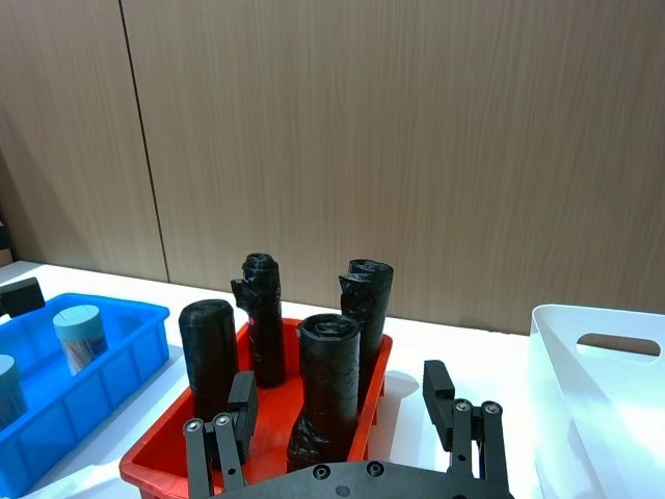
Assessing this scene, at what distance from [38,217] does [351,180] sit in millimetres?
665

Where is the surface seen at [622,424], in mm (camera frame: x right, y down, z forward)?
(310, 185, 429)

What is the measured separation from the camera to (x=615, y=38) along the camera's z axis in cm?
44.1

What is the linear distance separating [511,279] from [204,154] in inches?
19.83

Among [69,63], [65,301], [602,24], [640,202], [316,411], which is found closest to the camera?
[316,411]

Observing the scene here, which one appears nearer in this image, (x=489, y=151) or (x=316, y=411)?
(x=316, y=411)

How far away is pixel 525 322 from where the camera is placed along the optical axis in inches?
23.16

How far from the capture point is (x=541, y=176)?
0.512m

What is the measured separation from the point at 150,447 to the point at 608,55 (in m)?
0.601

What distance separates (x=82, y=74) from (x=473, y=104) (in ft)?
2.029

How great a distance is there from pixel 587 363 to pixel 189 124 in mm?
632

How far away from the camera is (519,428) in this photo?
16.87 inches

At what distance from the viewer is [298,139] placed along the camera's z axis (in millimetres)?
597

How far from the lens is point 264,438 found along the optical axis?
0.422 m

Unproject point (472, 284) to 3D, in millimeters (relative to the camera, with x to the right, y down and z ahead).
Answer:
(205, 50, 593)

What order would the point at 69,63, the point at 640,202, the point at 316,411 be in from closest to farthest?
the point at 316,411 → the point at 640,202 → the point at 69,63

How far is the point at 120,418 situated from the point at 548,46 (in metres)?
0.639

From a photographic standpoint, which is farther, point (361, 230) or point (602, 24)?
point (361, 230)

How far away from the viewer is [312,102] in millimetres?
571

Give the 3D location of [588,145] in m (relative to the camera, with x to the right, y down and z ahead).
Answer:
(0.308, -0.125, 0.484)

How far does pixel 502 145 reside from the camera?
514 millimetres

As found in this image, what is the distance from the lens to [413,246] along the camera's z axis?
600mm
